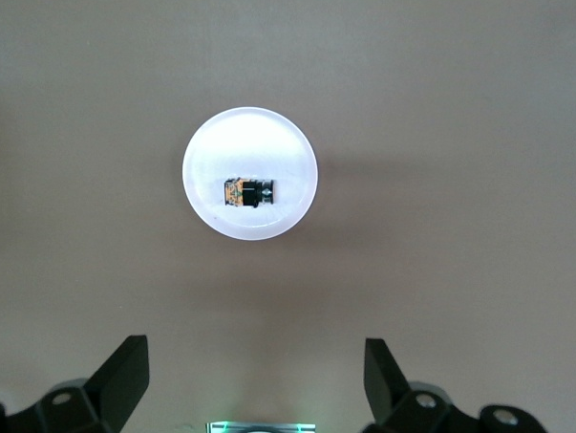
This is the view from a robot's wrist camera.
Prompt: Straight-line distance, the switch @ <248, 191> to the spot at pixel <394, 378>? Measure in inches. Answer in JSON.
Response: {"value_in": 16}

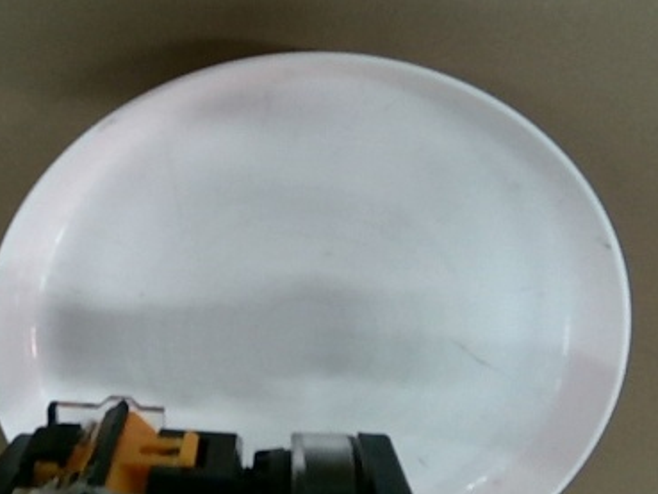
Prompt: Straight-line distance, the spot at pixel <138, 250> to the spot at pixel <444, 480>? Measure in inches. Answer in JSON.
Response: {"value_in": 5}

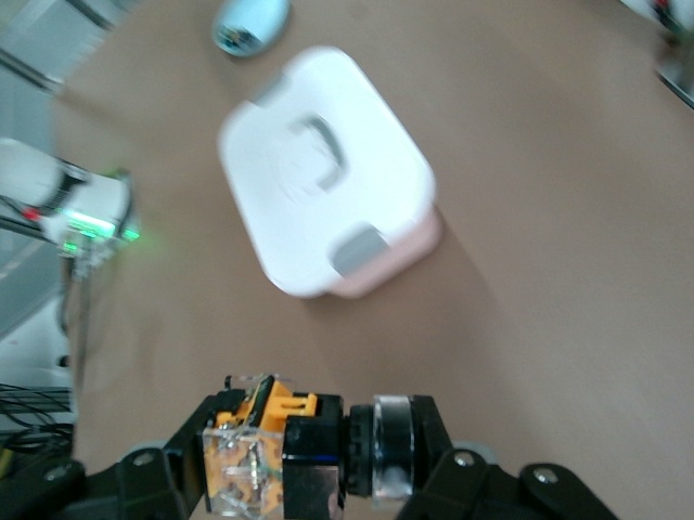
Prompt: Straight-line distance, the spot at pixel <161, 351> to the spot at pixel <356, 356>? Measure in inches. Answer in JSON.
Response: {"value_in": 16}

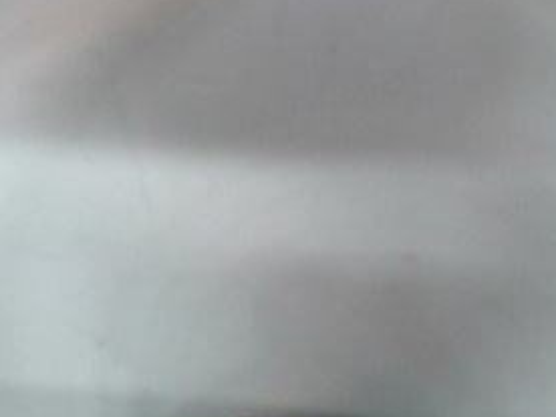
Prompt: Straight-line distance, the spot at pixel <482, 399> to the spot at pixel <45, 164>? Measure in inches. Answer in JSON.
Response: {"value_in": 3}

